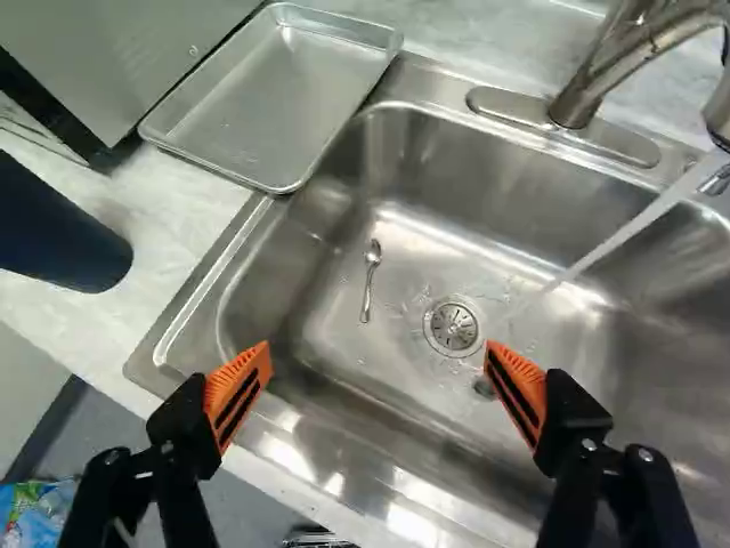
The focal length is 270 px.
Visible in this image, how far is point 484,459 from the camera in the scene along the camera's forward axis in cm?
42.3

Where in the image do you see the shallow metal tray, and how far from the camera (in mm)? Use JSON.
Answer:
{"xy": [264, 102], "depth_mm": 382}

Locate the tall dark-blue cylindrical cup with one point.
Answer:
[58, 233]

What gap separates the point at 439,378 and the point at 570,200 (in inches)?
13.35

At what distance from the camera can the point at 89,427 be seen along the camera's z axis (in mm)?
1029

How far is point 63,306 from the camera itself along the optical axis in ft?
0.936

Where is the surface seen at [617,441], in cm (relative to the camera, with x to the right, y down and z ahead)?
(36.1, 23.1, 39.7)

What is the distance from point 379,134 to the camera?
40.9 cm

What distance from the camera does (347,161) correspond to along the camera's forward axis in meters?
0.397

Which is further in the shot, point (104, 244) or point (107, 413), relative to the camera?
point (107, 413)

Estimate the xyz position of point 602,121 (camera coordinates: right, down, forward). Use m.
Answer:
(0.310, -0.223, 0.363)

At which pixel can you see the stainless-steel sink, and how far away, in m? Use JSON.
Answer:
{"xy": [503, 194], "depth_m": 0.430}

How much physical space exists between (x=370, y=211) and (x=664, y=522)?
1.652 ft

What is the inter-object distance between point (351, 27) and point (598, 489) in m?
0.581

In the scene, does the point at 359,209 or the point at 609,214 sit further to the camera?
the point at 359,209

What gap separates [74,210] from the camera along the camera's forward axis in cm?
23.8

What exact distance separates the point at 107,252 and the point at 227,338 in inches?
5.75

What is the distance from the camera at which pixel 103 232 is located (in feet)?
0.881

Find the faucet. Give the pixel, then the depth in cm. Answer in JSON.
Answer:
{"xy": [592, 86], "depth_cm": 29.3}

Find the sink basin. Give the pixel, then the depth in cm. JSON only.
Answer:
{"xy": [395, 383], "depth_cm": 46.7}

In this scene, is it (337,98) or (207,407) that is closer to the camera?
(207,407)

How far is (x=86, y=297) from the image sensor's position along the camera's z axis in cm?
28.7
